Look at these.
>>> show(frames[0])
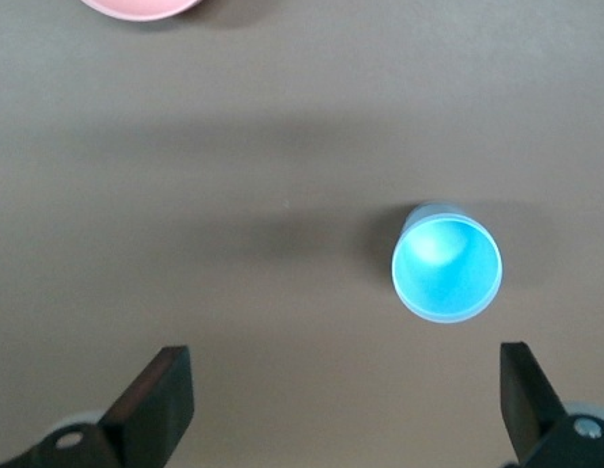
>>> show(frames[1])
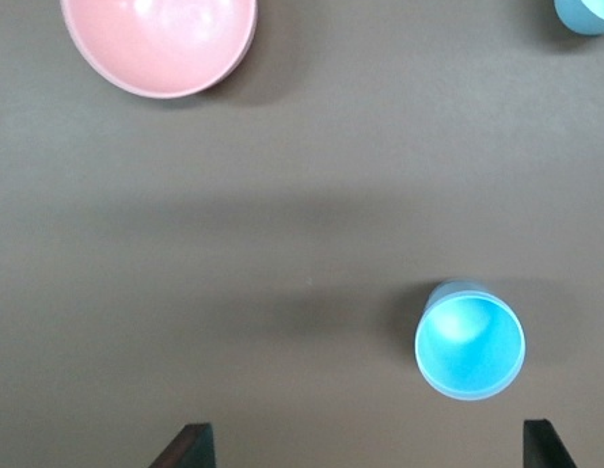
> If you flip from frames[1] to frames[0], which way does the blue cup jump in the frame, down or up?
up
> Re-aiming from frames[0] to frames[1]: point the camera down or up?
up
